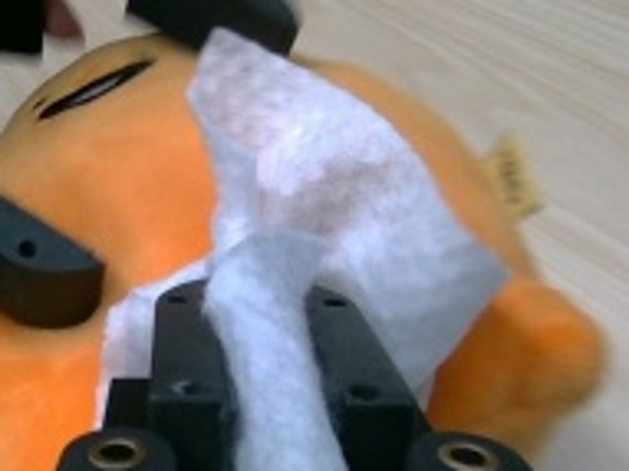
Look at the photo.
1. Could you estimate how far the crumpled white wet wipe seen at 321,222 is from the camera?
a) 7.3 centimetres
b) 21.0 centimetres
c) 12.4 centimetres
c) 12.4 centimetres
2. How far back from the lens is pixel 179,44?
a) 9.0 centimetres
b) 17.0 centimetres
b) 17.0 centimetres
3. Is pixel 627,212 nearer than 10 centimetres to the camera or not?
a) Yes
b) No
b) No
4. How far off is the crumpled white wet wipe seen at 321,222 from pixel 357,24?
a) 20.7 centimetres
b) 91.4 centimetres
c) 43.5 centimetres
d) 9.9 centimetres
a) 20.7 centimetres
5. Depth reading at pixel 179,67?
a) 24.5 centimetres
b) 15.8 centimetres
b) 15.8 centimetres
